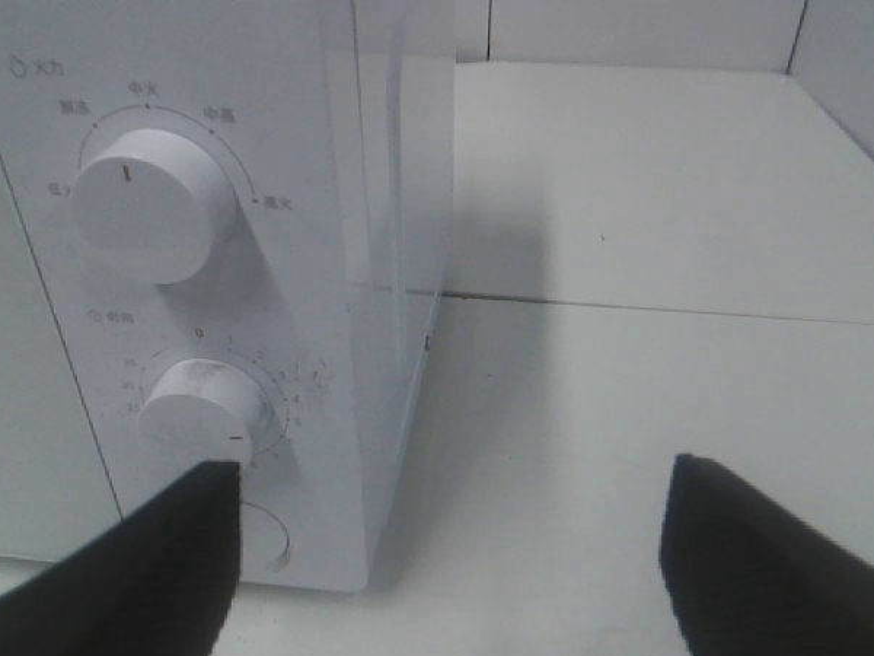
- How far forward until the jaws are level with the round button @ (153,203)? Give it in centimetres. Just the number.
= 8.4
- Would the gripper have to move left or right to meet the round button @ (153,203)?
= left
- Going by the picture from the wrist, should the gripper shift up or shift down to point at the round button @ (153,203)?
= up
